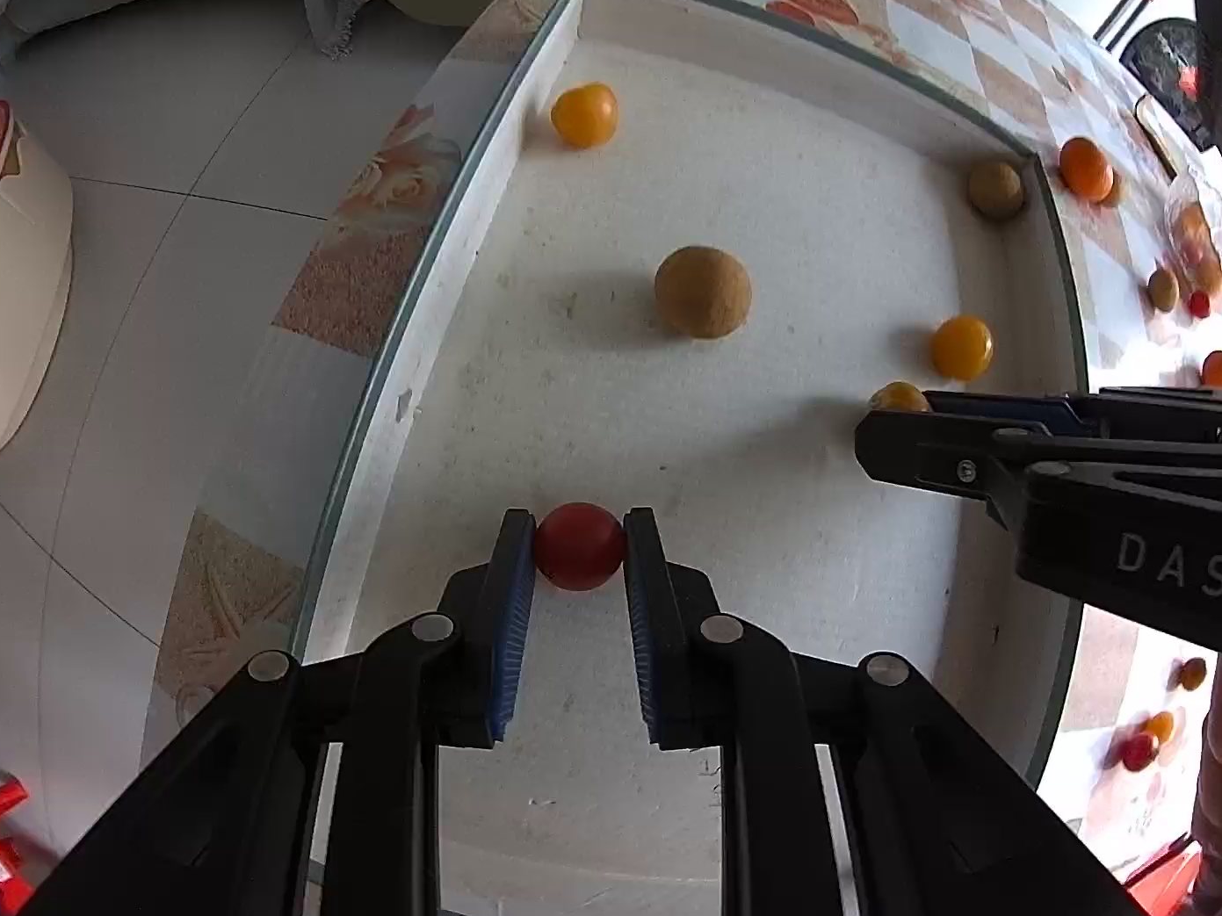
Query: Give me the range from the camera to the white tray.
Result: 5.6 in
Query: Determine the distance from the white tray near [531, 382] to the red cherry tomato near [579, 544].
Result: 1.9 in
Query: Determine the physical width of the red cherry tomato near [579, 544].
Result: 0.8 in
Query: How far is the red cherry tomato near [579, 544] from me, looking through this camera?
Result: 4.4 in
